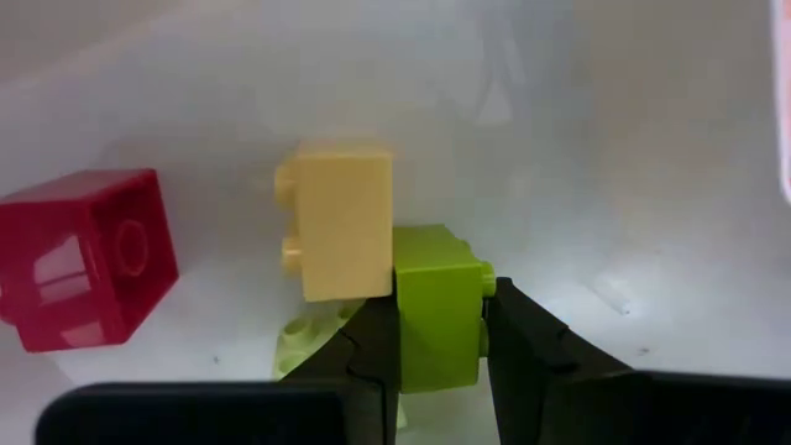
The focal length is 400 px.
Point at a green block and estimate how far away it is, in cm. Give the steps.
Position in the image: (435, 303)
Opposite edges: (399, 310), (483, 304)
Span in pixels = √((483 - 399)² + (310 - 304)²) = 84 px
Physical span ≈ 2.0 cm
Distance = focal length · physical span / span in pixels = 400 · 2.0 / 84 = 9.5 cm
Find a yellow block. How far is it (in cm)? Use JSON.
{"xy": [336, 223], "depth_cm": 8.4}
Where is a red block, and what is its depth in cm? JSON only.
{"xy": [80, 258], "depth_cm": 8.0}
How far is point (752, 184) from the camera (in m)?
0.140
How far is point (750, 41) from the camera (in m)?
0.122
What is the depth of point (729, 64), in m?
0.124
